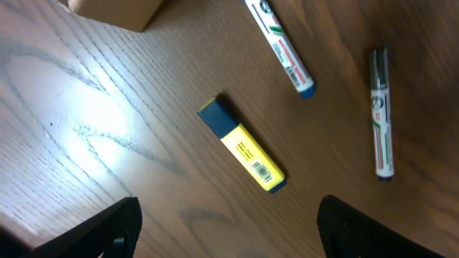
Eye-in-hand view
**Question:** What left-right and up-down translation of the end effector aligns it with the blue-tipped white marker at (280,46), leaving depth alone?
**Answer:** 1.7in to the right, 2.0in up

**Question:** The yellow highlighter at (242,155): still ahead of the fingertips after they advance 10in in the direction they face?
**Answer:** no

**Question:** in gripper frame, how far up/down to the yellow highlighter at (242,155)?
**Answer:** 1.8in down

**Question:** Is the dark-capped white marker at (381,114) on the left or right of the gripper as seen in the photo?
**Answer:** right

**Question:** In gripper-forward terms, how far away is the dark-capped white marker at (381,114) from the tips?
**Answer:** 5.3in

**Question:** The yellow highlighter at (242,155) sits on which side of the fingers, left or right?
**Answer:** right

